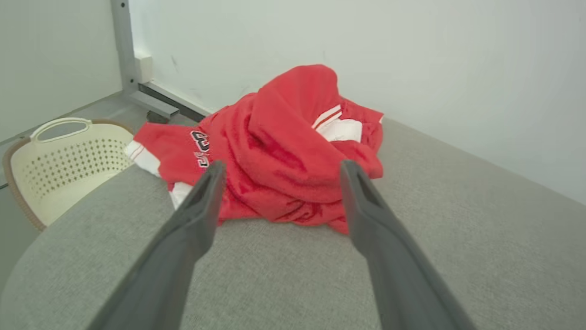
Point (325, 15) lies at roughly 24.6 inches from the camera.
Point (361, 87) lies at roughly 26.3 inches from the camera.
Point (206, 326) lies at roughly 8.0 inches from the camera.
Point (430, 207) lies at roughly 12.8 inches from the camera.
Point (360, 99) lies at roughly 26.8 inches from the camera.
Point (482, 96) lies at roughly 22.6 inches from the camera.
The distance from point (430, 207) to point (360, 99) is 16.2 inches.
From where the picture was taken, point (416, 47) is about 23.0 inches away.
